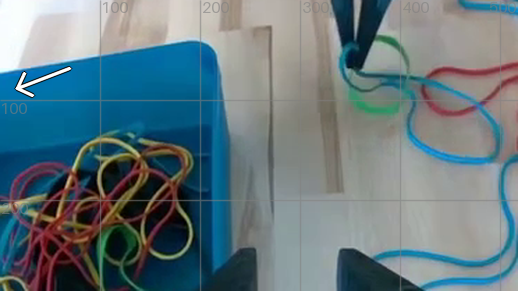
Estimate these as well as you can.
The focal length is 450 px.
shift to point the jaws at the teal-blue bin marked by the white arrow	0.166 meters left, 0.018 meters up
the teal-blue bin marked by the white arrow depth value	0.290 meters
